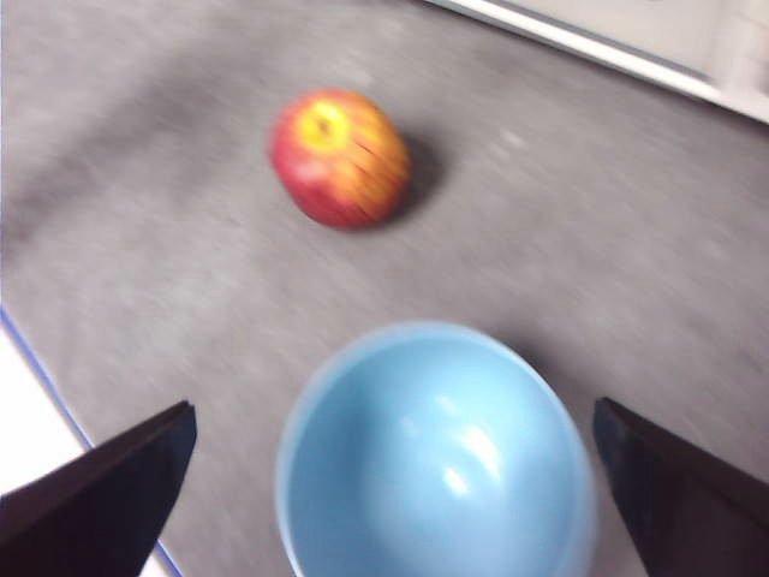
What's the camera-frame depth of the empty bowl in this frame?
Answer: 261mm.
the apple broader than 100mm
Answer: No.
